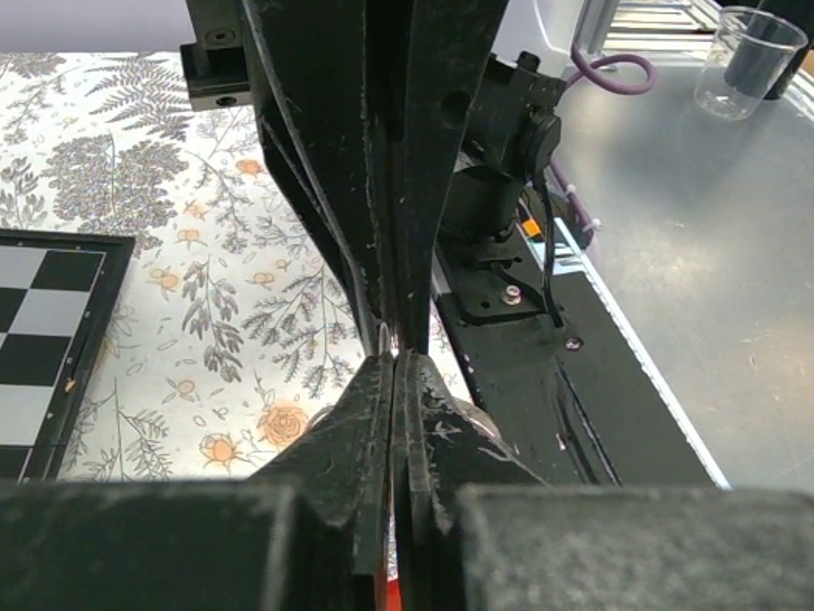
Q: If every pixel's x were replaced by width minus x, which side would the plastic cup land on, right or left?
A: left
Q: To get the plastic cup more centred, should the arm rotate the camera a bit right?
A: yes
